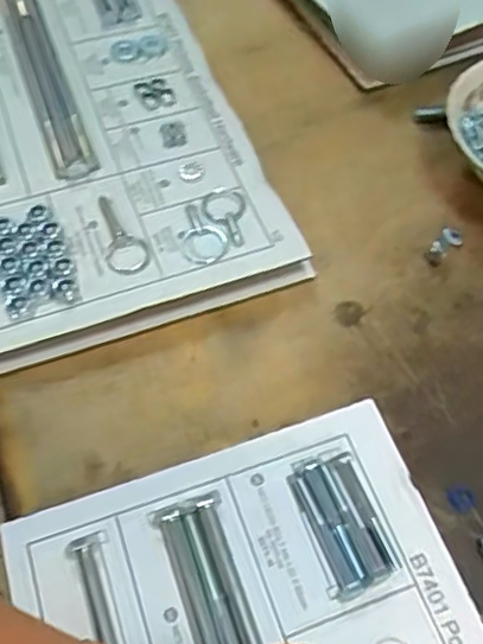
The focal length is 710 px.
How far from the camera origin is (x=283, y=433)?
1.378 feet

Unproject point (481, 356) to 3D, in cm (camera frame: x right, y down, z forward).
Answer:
(15.7, 2.3, 45.4)

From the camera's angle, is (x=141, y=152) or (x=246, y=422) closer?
(x=246, y=422)

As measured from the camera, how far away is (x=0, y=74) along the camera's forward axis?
573 mm

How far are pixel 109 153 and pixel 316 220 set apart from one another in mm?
159

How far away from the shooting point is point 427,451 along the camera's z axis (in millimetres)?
415

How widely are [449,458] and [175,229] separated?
0.232 meters

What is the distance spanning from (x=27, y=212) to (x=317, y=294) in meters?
0.201

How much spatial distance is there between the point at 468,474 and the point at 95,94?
396mm

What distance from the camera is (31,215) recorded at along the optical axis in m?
0.479

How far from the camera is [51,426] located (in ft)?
1.406

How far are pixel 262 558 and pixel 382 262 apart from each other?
22.3 cm

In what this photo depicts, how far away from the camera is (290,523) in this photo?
15.40 inches

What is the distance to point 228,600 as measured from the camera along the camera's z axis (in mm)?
361

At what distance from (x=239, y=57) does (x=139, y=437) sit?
35.5 cm

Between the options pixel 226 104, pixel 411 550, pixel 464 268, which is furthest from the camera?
pixel 226 104

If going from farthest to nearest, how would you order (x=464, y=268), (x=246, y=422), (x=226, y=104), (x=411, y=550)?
(x=226, y=104) > (x=464, y=268) > (x=246, y=422) > (x=411, y=550)

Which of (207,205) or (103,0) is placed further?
(103,0)

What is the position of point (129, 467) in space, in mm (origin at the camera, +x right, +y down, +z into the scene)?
(-65, 85, 415)

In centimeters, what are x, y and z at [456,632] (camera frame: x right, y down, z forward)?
(11.2, 16.2, 35.8)

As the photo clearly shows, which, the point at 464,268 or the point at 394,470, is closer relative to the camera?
the point at 394,470

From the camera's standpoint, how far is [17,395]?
0.435 m

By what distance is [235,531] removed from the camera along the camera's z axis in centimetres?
38.8
